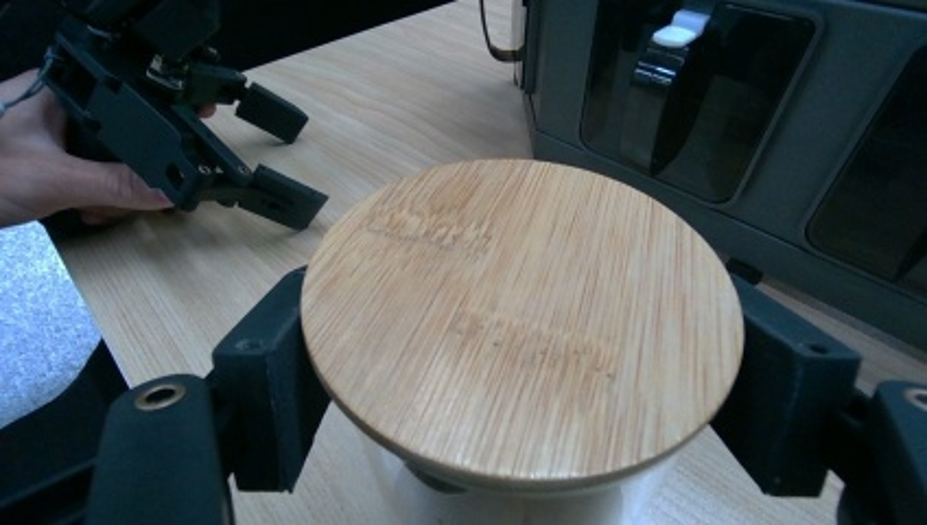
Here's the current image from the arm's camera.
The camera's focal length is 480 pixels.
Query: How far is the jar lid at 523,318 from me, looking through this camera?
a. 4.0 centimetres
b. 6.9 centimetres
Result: b
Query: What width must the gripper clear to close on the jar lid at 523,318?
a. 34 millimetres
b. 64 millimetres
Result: b
